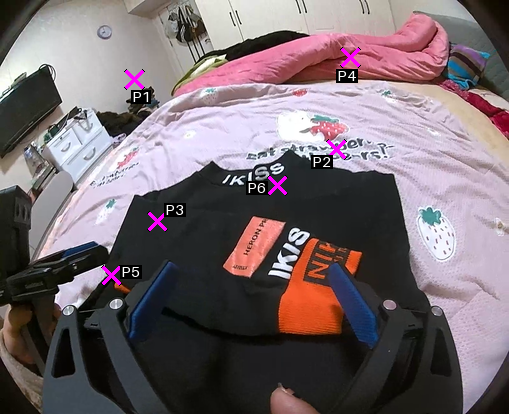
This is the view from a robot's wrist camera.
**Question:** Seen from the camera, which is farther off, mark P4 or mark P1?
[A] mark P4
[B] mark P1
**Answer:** B

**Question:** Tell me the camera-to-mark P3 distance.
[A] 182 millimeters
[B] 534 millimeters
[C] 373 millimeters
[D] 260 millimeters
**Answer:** D

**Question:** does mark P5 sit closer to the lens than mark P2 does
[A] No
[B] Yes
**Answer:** B

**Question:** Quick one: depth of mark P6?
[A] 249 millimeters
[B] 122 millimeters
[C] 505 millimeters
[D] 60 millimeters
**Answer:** A

